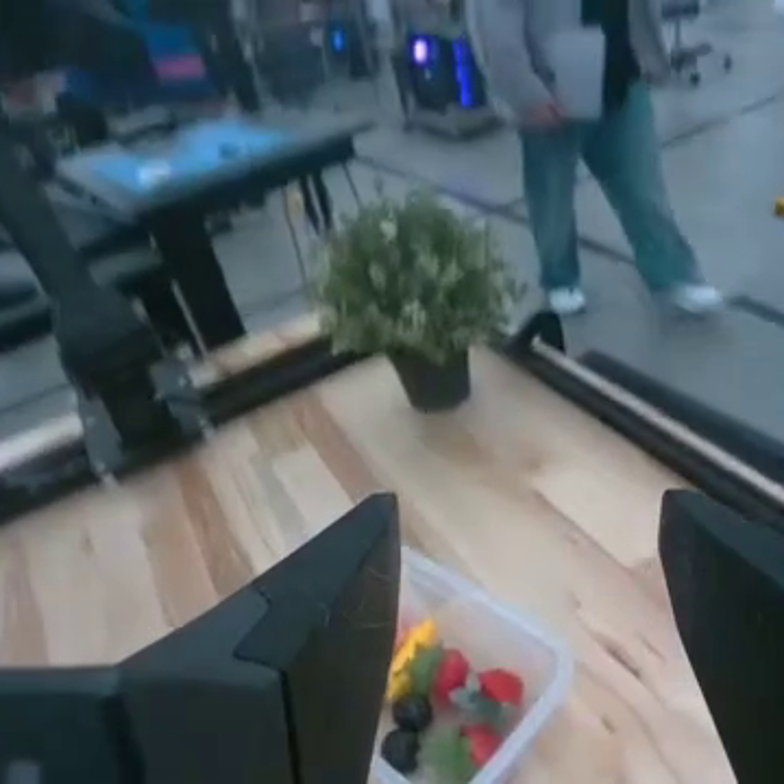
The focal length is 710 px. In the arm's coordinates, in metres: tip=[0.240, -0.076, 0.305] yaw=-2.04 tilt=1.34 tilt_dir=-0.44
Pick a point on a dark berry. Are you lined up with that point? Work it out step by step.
Dark berry: at (410, 706)
Spot straight below the gripper: below the picture
Gap right in the picture ≈ -0.092 m
Gap up in the picture ≈ 0.174 m
Picture right, in the arm's axes = (cos(yaw), sin(yaw)) = (cos(-2.04), sin(-2.04)) = (-0.452, -0.892)
Picture up, in the arm's axes = (-sin(yaw), cos(yaw)) = (0.892, -0.452)
Move = gap right * picture right + gap up * picture up = -0.092 * (-0.452, -0.892) + 0.174 * (0.892, -0.452) = (0.197, 0.003) m
New position = tip + move = (0.240, -0.076) + (0.197, 0.003) = (0.437, -0.073) m
Length of the move = sqrt(0.197^2 + 0.003^2) = 0.197 m
Lined up (within 0.02 m)? 0.197 >= 0.02, so no
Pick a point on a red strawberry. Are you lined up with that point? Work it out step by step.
Red strawberry: at (454, 667)
Spot straight below the gripper: below the picture
Gap right in the picture ≈ -0.063 m
Gap up in the picture ≈ 0.188 m
Picture right, in the arm's axes = (cos(yaw), sin(yaw)) = (cos(-2.04), sin(-2.04)) = (-0.452, -0.892)
Picture up, in the arm's axes = (-sin(yaw), cos(yaw)) = (0.892, -0.452)
Move = gap right * picture right + gap up * picture up = -0.063 * (-0.452, -0.892) + 0.188 * (0.892, -0.452) = (0.196, -0.029) m
New position = tip + move = (0.240, -0.076) + (0.196, -0.029) = (0.436, -0.105) m
Length of the move = sqrt(0.196^2 + (-0.029)^2) = 0.198 m
Lined up (within 0.02 m)? 0.198 >= 0.02, so no
